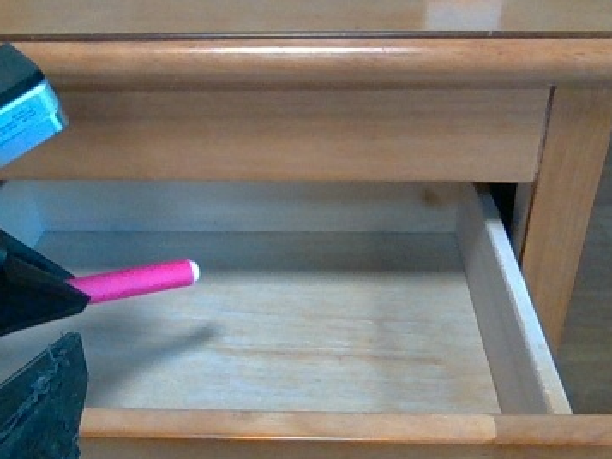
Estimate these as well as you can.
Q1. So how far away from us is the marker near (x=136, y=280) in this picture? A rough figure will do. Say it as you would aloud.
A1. three hundred sixty-five millimetres

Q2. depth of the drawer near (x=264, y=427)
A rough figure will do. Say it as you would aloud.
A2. two hundred fifty-nine millimetres

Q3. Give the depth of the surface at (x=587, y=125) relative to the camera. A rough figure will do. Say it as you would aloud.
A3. three hundred eighty-one millimetres

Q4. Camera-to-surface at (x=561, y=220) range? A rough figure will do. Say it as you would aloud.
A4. four hundred eighteen millimetres

